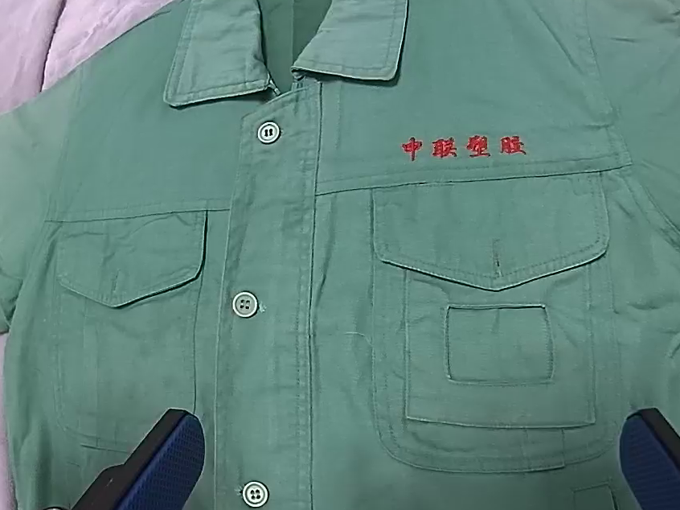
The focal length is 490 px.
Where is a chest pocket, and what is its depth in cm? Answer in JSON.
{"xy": [496, 365], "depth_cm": 25.8}
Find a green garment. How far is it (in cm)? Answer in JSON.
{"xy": [407, 209], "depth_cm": 28.3}
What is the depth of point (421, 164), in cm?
28.9
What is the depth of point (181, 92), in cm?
32.2
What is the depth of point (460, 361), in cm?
26.1
